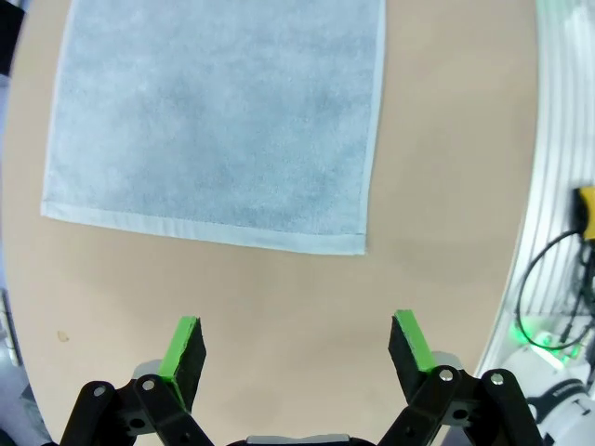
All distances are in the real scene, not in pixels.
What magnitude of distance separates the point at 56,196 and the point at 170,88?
0.17 m

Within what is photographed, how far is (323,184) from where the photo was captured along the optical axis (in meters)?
0.29

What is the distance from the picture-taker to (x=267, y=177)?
290 millimetres

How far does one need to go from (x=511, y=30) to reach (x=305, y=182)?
271mm

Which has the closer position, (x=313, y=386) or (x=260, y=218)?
(x=260, y=218)

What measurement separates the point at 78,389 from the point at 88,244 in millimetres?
220

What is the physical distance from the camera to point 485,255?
0.30m

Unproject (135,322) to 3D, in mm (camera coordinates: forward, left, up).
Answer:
(325, 173, -101)

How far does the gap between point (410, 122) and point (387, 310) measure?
177mm

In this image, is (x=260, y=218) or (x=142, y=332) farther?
(x=142, y=332)

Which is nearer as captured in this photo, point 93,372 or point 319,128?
point 319,128

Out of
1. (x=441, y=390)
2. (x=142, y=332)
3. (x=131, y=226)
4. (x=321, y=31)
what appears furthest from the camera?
(x=142, y=332)

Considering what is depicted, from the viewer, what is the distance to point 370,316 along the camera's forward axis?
1.027 feet

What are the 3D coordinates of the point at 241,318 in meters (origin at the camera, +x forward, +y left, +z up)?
(0.318, 0.054, -0.087)

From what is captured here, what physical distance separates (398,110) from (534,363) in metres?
0.45

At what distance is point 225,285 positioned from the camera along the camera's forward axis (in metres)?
0.31

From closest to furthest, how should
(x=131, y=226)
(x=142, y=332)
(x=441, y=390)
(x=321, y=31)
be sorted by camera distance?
(x=441, y=390)
(x=321, y=31)
(x=131, y=226)
(x=142, y=332)

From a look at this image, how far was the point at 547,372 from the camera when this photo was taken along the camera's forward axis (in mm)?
380

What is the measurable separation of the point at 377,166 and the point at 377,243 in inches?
2.72

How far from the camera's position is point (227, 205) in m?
0.30

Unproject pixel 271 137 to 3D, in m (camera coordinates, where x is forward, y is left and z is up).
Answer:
(0.283, 0.022, 0.079)

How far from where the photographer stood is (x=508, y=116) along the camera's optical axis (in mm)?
271

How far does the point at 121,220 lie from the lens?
30.3cm
